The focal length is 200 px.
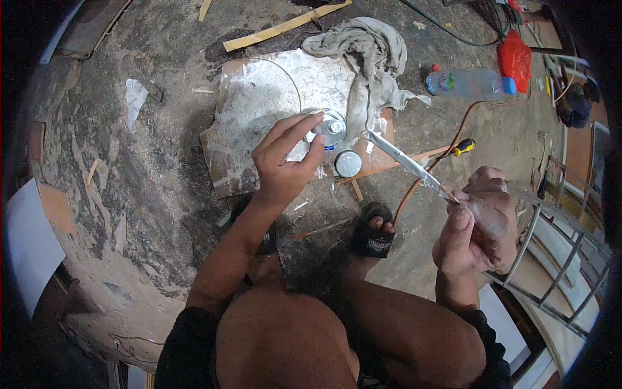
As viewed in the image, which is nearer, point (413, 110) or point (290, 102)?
point (290, 102)

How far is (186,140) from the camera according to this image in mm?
342

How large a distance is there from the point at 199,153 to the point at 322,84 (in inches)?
11.28

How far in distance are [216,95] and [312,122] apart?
9.50 inches

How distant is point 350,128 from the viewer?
0.382 m

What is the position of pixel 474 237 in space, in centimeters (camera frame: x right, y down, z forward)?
(14.0, 3.4, 12.9)

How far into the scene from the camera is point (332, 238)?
50.2 cm

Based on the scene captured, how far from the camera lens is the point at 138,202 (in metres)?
0.343

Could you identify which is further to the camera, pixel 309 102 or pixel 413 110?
pixel 413 110

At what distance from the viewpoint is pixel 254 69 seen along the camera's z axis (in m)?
0.309

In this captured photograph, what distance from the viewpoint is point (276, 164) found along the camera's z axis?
0.763 feet

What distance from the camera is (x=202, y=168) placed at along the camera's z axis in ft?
1.222

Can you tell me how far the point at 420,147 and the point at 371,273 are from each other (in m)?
0.411

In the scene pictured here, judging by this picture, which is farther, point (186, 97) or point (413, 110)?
point (413, 110)

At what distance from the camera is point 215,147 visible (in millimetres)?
362

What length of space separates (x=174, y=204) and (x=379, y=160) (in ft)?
1.616

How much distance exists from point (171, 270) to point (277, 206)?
42.5 cm

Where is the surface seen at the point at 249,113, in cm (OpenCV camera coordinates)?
(-12.4, -16.6, 34.8)

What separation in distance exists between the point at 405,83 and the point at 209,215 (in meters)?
0.552

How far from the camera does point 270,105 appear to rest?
34.8 centimetres

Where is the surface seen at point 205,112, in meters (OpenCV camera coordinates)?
(-0.218, -0.174, 0.331)
